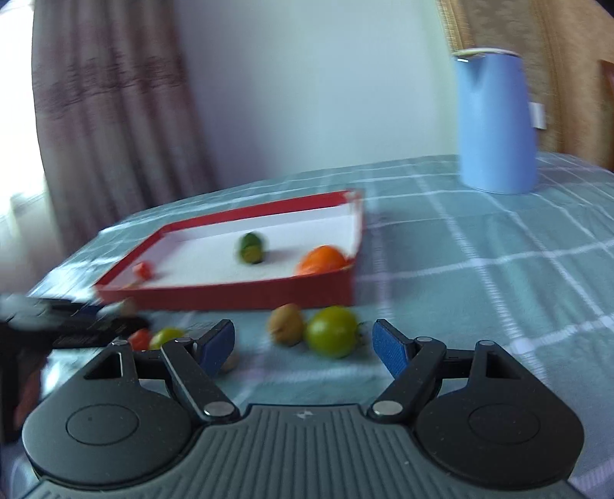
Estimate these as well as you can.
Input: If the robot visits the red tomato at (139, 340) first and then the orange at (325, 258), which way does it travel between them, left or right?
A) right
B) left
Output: A)
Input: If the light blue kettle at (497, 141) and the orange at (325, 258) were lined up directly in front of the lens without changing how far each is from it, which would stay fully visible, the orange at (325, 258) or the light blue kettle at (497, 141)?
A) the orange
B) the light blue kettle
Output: A)
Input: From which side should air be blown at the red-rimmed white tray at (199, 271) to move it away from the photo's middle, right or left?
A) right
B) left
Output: A)
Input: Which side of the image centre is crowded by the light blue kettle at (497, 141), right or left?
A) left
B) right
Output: B)
